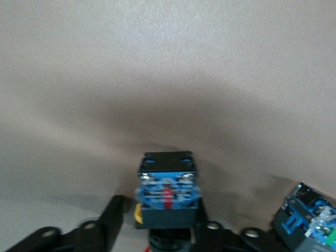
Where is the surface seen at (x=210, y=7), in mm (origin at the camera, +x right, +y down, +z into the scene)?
(24, -66, 116)

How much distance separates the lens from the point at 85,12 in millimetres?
118

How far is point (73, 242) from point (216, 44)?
0.436 ft

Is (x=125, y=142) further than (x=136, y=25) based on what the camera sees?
Yes

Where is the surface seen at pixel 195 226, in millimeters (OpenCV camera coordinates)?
(17, 62, 128)

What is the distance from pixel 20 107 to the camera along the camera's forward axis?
5.36 inches

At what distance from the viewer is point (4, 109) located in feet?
0.449

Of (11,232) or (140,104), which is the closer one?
(140,104)

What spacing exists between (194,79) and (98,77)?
0.059 m

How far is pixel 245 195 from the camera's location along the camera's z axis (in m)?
0.156

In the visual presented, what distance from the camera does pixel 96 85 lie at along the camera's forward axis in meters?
0.131

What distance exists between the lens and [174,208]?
0.415 ft

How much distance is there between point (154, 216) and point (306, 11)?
147 millimetres

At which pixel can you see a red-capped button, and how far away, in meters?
(168, 185), 0.123 meters

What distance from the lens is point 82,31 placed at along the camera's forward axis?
12.1 cm

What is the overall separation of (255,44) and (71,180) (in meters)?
0.153

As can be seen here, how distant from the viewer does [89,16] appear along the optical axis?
0.119 metres

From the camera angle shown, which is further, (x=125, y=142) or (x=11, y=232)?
(x=11, y=232)
